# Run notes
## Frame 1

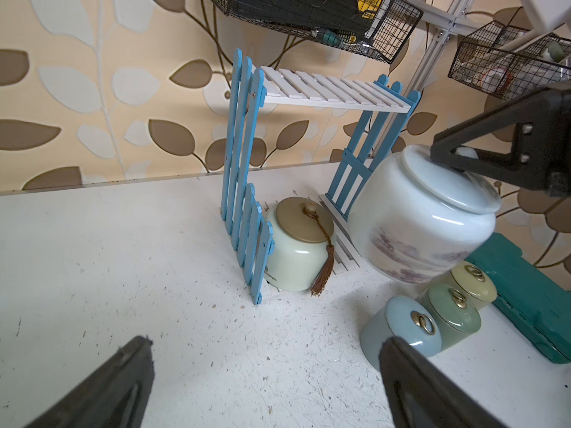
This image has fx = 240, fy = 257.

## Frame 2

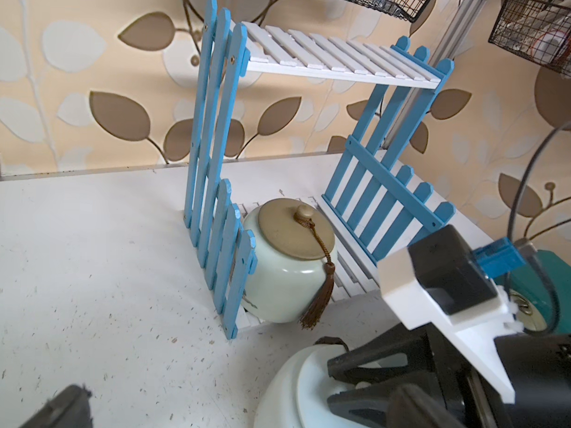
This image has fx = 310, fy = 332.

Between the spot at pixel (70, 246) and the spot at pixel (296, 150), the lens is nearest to the spot at pixel (70, 246).
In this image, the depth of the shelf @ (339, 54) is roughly 15 in.
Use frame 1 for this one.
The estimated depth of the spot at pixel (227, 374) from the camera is 12 in.
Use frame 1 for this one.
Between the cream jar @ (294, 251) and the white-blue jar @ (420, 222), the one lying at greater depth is the cream jar.
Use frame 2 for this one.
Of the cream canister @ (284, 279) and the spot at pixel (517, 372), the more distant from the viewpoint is the cream canister @ (284, 279).
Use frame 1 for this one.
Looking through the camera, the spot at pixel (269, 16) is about 13 in away.
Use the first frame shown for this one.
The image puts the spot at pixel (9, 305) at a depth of 11 in.
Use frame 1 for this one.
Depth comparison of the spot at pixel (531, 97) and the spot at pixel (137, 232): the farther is the spot at pixel (137, 232).
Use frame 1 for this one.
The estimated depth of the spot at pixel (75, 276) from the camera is 13 in.
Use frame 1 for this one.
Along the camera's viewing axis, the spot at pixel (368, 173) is 20 in out.
